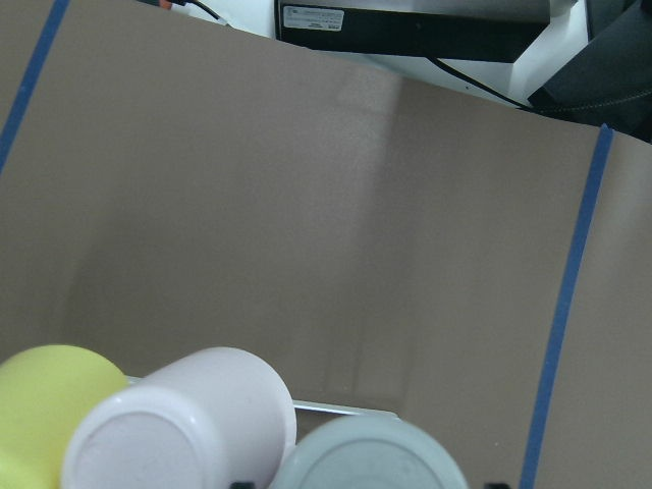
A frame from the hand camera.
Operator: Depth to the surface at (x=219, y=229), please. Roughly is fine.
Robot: 320 millimeters
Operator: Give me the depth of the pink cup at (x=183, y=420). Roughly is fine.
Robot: 155 millimeters
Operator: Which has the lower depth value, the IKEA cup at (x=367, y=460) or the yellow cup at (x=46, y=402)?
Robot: the IKEA cup
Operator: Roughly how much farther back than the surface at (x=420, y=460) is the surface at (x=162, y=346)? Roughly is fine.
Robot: 174 millimeters
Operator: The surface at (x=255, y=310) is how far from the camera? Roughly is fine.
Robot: 314 millimeters
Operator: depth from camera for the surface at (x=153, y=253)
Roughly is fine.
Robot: 315 millimeters
